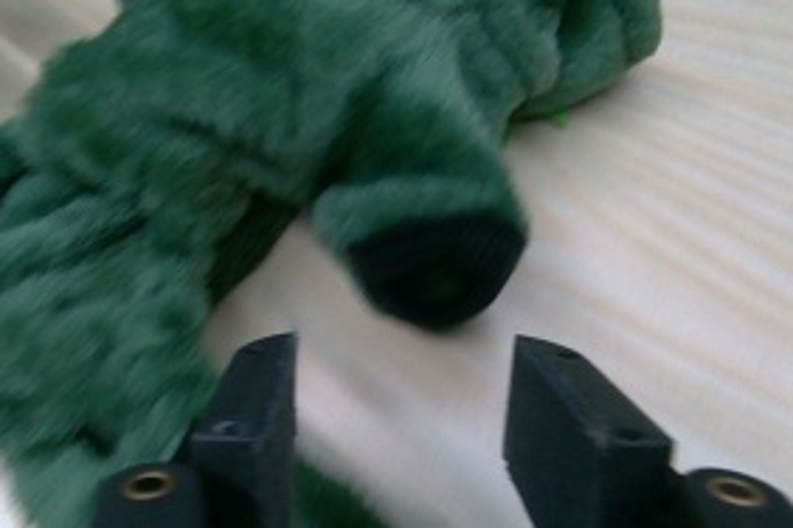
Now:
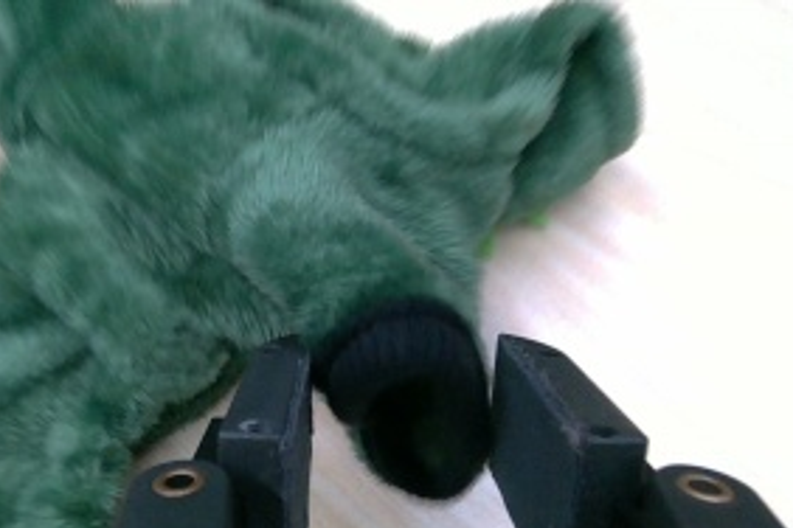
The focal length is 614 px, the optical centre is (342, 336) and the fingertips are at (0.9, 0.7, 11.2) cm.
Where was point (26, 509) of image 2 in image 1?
[129, 329]
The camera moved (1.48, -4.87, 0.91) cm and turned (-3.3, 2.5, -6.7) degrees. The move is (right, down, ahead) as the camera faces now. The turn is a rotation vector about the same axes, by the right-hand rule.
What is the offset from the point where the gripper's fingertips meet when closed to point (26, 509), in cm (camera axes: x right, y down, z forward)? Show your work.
In image 1: (129, 329)
Lens distortion: small
Corrected for the turn = (129, 329) rotated by (3.3, -2.5, 6.7) degrees = (102, 266)
Parallax in y = 266 − 509 = -243 px
Pixels from centre = 266 − 336 = -70 px
Depth = (focal length × move down − pixels from centre × move ahead) ÷ parallax = (614 × (-4.87) − (-70) × 0.91) ÷ (-243) = (-2990.18 − (-63.7)) ÷ (-243) = -2926.48 ÷ (-243) = 12.0 cm
Right of the camera = (x − centre x) × depth ÷ focal length = (26 − 342) × 12.0 ÷ 614 = -6.2 cm
Down from the camera = (y − centre y) × depth ÷ focal length = (509 − 336) × 12.0 ÷ 614 = 3.4 cm
Offset = (right, down, depth) − fingertips = (-6.2, 3.4, 12.0) − (0.9, 0.7, 11.2) = (-7.1, 2.7, 0.8) cm
Between the fingers? no
